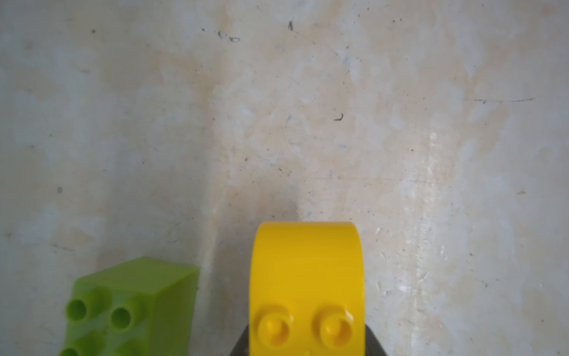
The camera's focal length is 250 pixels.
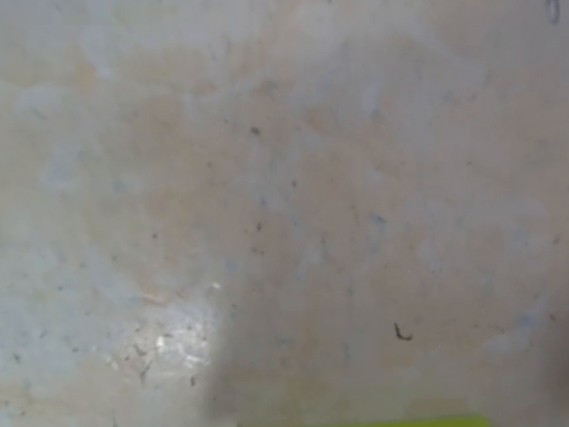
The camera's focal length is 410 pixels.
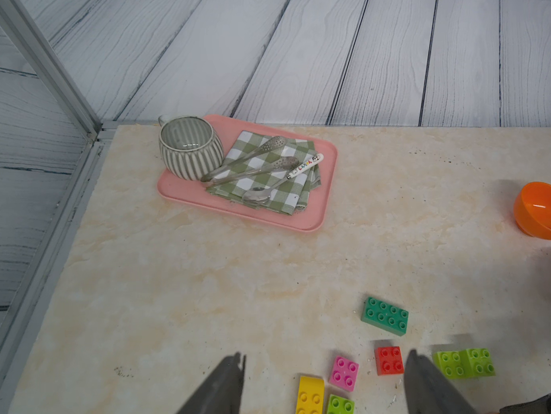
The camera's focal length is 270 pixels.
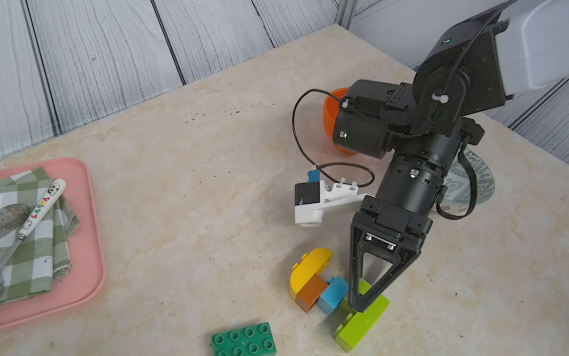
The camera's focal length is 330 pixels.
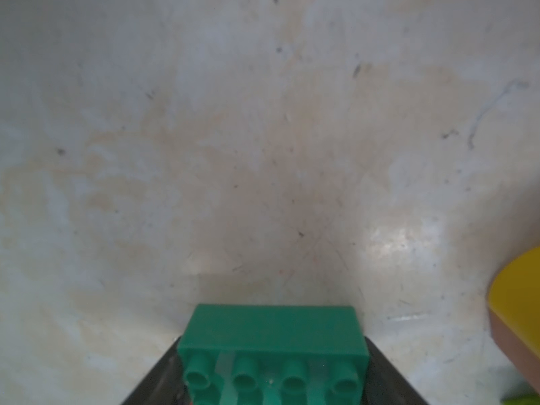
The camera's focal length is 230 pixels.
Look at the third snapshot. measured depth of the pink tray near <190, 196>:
495 mm
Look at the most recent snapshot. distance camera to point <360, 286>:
78 mm
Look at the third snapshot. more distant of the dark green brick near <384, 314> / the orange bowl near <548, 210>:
the orange bowl
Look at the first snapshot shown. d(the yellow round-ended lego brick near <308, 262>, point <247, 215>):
66 mm
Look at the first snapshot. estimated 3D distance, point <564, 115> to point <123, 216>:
225 mm
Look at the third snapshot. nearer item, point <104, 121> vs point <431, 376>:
point <431, 376>
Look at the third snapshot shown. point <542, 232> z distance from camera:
391 mm
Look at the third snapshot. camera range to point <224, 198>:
488 mm
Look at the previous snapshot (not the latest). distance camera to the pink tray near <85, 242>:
357 mm
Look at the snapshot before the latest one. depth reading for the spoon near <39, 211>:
348 mm
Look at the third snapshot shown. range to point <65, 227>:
493 mm
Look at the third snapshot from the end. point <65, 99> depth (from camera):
551 mm
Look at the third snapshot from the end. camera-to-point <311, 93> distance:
550 mm
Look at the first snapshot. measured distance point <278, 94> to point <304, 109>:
15 mm
